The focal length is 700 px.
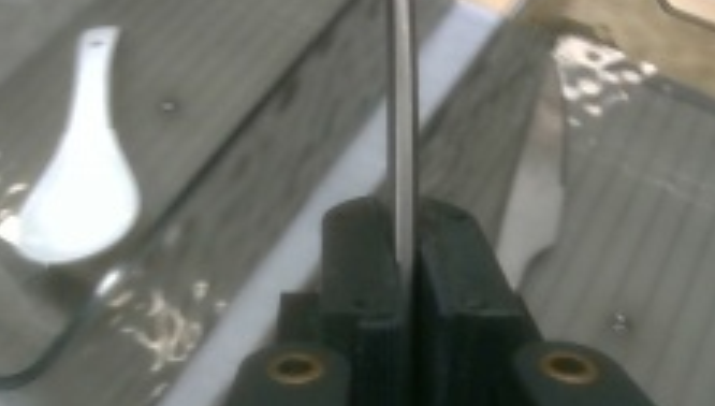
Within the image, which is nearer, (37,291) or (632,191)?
(37,291)

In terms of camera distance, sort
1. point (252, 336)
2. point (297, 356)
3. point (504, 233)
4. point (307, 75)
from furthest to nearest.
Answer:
point (504, 233) > point (252, 336) > point (307, 75) > point (297, 356)

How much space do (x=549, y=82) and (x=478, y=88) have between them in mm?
77

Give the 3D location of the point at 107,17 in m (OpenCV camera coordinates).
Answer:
(-0.117, -0.087, 0.324)

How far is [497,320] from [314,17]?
0.903 ft

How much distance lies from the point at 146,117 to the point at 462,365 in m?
0.24

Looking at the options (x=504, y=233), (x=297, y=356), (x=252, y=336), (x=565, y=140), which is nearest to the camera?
(x=297, y=356)

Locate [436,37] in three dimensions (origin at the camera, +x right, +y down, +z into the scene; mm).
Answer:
(36, -76, 324)

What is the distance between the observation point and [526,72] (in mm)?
302

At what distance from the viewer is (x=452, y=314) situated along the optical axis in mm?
73

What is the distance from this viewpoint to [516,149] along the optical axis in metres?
0.29

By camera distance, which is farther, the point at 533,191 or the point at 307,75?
the point at 533,191

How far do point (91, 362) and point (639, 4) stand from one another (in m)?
0.25

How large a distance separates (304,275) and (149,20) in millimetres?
154

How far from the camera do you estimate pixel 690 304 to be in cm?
25.0

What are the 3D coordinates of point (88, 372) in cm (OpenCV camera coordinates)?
(-6.8, 4.3, 17.3)

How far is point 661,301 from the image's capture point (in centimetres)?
25.1

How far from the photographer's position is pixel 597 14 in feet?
1.01

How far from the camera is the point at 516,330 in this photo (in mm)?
74

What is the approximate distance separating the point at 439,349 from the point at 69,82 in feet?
0.89

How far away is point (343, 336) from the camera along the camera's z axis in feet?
0.24

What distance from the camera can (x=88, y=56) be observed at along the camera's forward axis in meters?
0.29

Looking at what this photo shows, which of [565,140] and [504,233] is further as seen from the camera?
[565,140]
